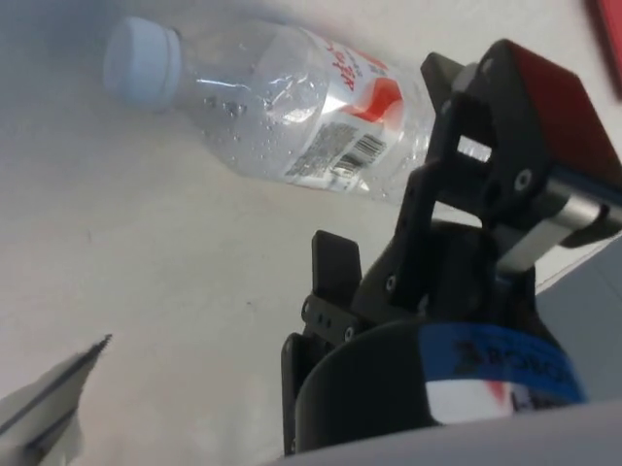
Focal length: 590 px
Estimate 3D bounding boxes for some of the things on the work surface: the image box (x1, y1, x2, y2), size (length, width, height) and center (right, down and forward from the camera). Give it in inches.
- clear plastic bottle: [104, 17, 434, 204]; [5.8, 2.2, 2.4]; [-0.5, -2.5, 10.4] in

